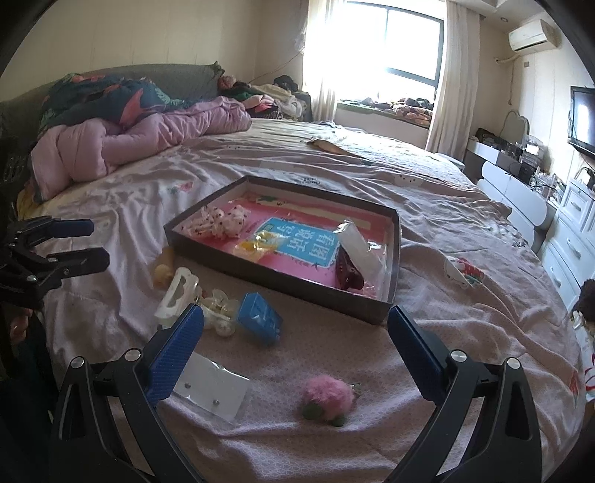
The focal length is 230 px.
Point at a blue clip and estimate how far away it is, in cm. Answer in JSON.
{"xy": [258, 317], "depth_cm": 18.1}
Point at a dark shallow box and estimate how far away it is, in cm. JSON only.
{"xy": [279, 286], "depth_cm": 23.8}
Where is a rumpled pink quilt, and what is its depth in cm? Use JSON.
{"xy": [141, 141], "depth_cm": 66.7}
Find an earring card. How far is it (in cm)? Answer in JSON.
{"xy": [211, 389], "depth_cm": 14.6}
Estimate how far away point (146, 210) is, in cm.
36.8
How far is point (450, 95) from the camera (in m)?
1.726
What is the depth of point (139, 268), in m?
0.242
